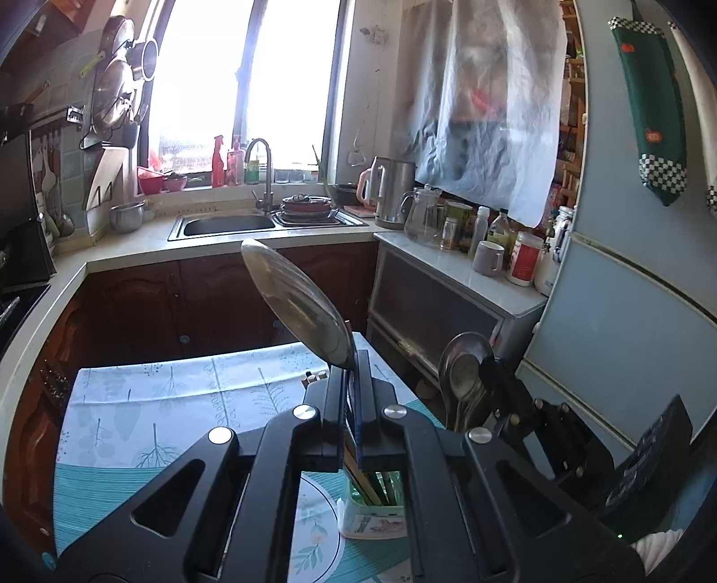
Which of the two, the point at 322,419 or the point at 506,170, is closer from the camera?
the point at 322,419

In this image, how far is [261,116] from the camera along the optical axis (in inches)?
49.99

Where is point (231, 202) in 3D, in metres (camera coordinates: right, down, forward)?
(-0.614, -0.412, 1.271)

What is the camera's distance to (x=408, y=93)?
1.214 metres

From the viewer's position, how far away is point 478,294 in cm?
66.9

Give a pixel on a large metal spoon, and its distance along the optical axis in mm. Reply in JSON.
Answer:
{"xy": [297, 305], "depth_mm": 97}

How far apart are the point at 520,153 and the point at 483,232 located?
35.7cm

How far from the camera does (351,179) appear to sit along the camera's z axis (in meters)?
1.502

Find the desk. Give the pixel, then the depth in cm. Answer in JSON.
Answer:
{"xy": [148, 403], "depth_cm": 35.6}

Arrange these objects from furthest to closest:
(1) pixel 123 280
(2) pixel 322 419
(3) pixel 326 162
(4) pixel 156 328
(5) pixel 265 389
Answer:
(3) pixel 326 162
(4) pixel 156 328
(1) pixel 123 280
(5) pixel 265 389
(2) pixel 322 419

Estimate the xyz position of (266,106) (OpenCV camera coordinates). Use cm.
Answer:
(-47.9, -98.6, 125.6)

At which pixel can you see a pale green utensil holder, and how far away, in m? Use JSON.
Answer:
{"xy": [374, 515], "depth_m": 0.172}

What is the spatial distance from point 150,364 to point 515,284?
3.240ft

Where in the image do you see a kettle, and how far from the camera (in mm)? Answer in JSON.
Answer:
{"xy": [392, 192], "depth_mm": 1107}

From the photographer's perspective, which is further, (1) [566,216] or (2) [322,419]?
(1) [566,216]

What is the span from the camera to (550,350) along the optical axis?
512 mm

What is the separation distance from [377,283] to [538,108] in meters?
0.956

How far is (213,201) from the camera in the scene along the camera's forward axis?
48.38 inches

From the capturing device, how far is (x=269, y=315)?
1.002 m

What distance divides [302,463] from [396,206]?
113.4 cm

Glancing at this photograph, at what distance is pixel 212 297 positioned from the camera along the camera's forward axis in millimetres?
863

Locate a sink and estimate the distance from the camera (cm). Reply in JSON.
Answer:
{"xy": [228, 224], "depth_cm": 106.0}
